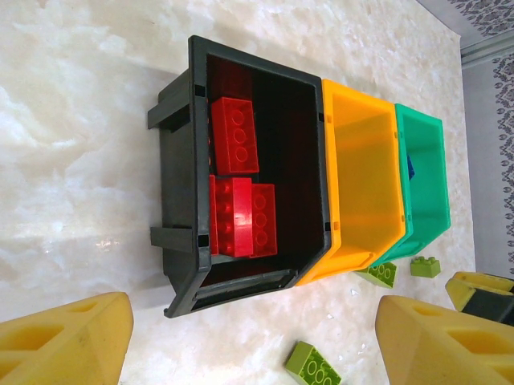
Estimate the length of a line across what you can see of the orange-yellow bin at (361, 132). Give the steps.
Actual size ≈ 17.8 cm
Opposite edges: (350, 270), (371, 96)
Size in pixels = sqrt((371 - 350)^2 + (270 - 96)^2) = 175 px
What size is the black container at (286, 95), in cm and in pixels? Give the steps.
Actual size ≈ 18.0 cm
Opposite edges: (229, 48), (244, 296)
Size in pixels = sqrt((244 - 229)^2 + (296 - 48)^2) = 248 px
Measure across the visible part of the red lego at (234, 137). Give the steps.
Actual size ≈ 6.3 cm
Opposite edges: (231, 99), (237, 173)
Size in pixels = sqrt((237 - 231)^2 + (173 - 99)^2) = 74 px
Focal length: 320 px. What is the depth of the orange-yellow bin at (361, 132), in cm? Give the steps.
Depth = focal length * actual size / size in pixels = 320 * 17.8 / 175 = 32.5 cm
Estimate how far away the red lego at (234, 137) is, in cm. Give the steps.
Depth = focal length * actual size / size in pixels = 320 * 6.3 / 74 = 27.2 cm
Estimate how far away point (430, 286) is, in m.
0.529
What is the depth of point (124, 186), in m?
0.235
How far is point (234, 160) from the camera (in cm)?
26.6
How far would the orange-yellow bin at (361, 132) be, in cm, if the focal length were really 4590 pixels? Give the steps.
Depth = focal length * actual size / size in pixels = 4590 * 17.8 / 175 = 466.9 cm
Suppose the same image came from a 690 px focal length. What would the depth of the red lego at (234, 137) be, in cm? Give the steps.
Depth = focal length * actual size / size in pixels = 690 * 6.3 / 74 = 58.7 cm
